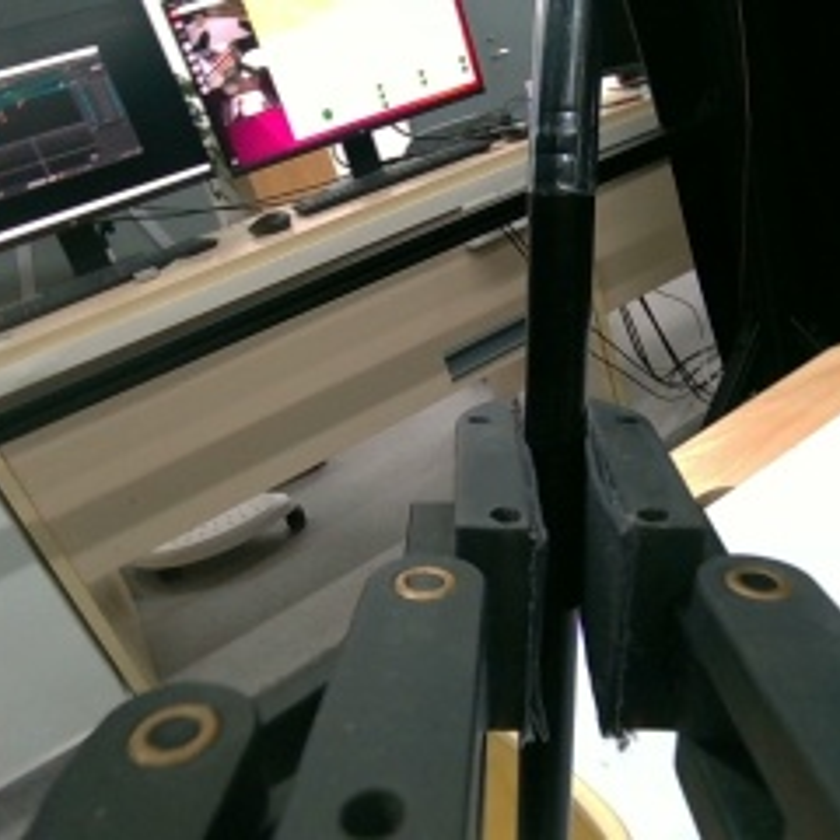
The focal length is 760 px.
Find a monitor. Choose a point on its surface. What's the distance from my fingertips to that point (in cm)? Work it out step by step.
Where the fingertips would meet: at (535, 470), depth: about 11.4 cm
Monitor: at (316, 71), depth: about 164.8 cm
Forward = object depth - fingertip depth = 164.8 - 11.4 = 153.4 cm
Right of the fingertips: about -34.5 cm
Down from the fingertips: about -76.6 cm
Straight-line distance = sqrt(forward^2 + right^2 + down^2) = sqrt(153.4^2 + (-34.5)^2 + (-76.6)^2) = 174.9 cm
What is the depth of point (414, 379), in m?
1.571
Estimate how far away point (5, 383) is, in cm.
115.9
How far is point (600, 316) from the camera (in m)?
1.765
